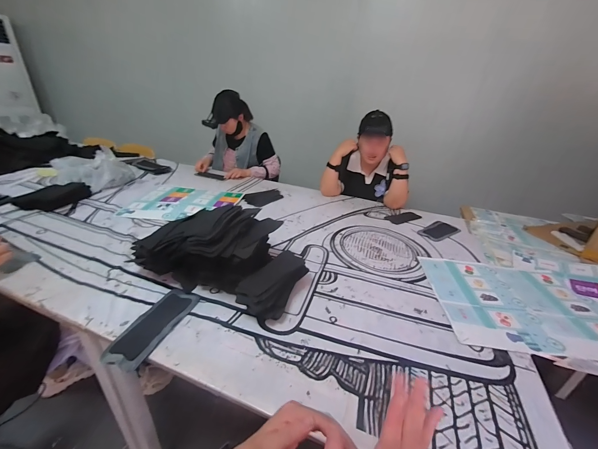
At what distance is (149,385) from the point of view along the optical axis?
4.303ft

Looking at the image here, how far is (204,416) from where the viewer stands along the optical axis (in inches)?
47.39

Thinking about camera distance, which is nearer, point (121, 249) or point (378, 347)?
point (378, 347)

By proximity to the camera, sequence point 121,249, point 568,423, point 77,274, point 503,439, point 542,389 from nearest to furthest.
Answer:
point 503,439
point 542,389
point 77,274
point 121,249
point 568,423

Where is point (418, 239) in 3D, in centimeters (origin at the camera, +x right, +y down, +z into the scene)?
(52.3, 6.4, 117.0)

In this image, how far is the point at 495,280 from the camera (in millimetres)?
925

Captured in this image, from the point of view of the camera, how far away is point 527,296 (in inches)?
33.70

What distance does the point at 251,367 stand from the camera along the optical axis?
583 millimetres

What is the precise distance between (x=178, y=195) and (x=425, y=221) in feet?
4.116

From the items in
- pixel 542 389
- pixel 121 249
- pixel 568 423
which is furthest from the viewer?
pixel 568 423

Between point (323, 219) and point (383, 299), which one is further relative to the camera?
point (323, 219)

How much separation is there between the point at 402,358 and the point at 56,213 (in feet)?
4.850

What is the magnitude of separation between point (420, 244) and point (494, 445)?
72.7cm

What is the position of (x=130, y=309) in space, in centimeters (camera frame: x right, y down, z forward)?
(-45.1, 22.6, 71.1)

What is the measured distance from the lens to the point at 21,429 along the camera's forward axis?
1.207m

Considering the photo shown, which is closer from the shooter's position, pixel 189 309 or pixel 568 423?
pixel 189 309

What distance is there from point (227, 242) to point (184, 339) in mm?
250

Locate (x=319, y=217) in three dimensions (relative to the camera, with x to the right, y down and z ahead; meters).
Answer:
(0.101, -0.036, 1.282)

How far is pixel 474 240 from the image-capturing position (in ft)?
3.929

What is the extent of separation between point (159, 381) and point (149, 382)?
4.5cm

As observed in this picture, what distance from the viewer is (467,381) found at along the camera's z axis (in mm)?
595

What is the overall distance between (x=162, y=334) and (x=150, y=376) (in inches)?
35.76

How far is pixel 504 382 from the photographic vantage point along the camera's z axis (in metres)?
0.601
